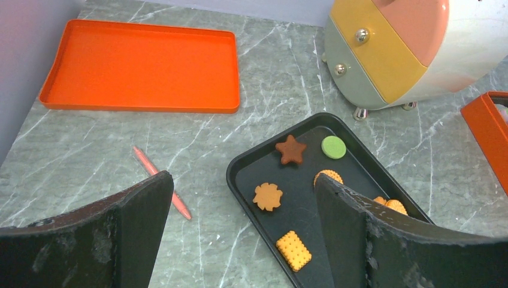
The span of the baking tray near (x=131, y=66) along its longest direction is 32.4 cm.
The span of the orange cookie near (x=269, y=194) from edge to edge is 3.7 cm.
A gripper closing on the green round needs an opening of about 4.3 cm.
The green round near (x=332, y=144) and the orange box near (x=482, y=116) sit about 33.4 cm from each other.
